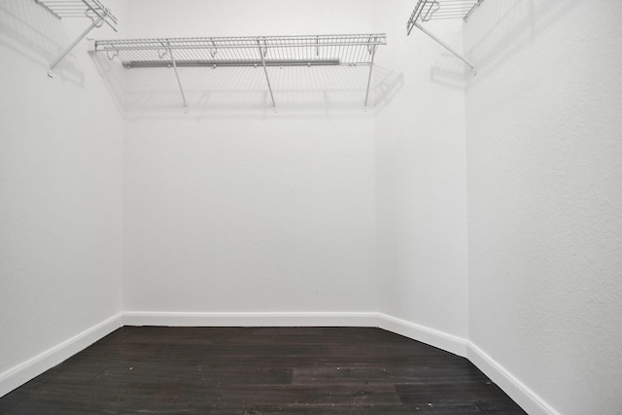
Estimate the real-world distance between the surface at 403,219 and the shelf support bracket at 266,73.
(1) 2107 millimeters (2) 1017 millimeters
2
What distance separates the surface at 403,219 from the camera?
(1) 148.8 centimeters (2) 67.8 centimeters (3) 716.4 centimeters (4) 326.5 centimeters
1
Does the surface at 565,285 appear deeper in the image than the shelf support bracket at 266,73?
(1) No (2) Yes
1
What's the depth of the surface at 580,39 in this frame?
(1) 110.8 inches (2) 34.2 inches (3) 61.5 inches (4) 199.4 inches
2
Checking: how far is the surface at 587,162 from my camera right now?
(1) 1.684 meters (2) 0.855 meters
2
